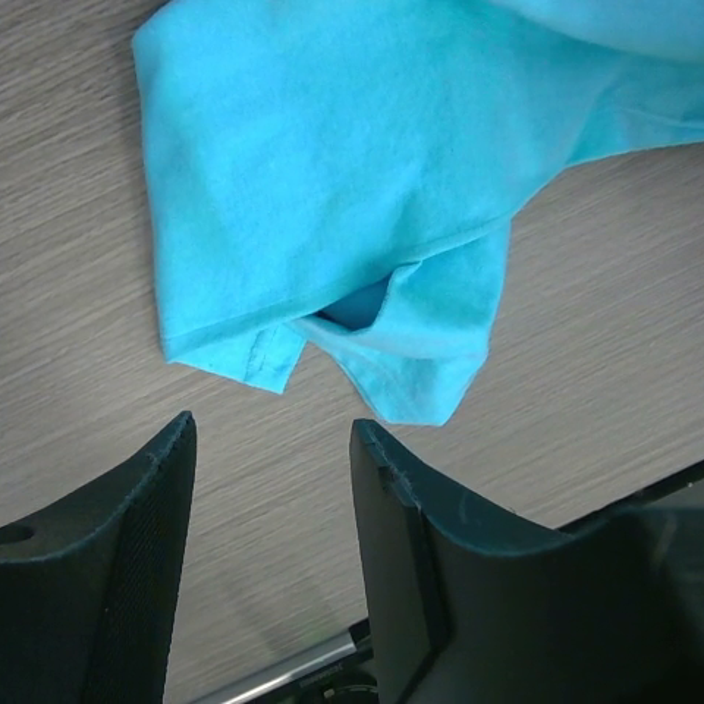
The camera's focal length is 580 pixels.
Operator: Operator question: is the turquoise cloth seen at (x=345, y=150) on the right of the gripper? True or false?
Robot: True.
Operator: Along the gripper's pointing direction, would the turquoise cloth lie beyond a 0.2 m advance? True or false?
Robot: False.
